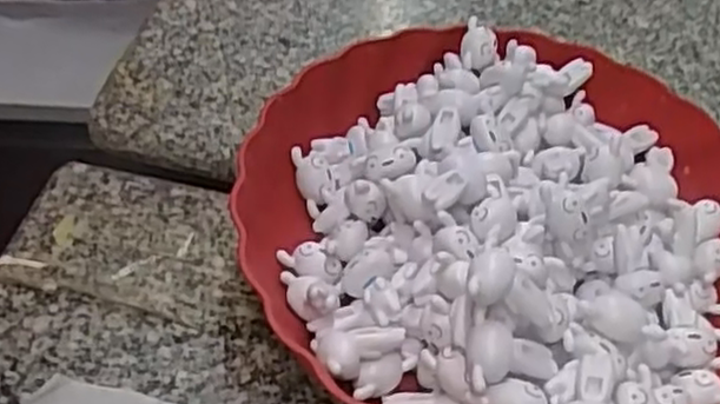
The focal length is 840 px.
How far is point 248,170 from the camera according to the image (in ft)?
1.209

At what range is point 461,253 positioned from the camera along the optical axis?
0.344 metres

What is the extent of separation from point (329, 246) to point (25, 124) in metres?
0.300

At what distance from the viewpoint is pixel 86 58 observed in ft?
3.088

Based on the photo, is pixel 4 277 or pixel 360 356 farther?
pixel 4 277

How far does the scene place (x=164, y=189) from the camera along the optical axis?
0.425m

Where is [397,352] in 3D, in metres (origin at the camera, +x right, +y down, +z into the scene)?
(0.015, 0.062, 0.342)

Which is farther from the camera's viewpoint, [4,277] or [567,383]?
[4,277]

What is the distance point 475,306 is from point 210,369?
0.116m

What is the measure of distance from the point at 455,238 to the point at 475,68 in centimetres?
12.1

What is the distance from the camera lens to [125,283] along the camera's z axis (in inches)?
14.85

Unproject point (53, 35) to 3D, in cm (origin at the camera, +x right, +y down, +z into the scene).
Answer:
(-34.1, -18.4, 92.6)

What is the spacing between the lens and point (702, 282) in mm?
380

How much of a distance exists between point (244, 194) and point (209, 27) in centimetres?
18.5

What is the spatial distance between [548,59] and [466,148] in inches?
3.22

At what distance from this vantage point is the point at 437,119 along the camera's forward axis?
0.399 m

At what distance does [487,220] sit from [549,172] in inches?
2.35

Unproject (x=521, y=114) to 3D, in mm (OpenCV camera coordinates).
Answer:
(81, -44, 421)

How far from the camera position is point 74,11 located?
91.2 centimetres

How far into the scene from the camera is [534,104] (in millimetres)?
427
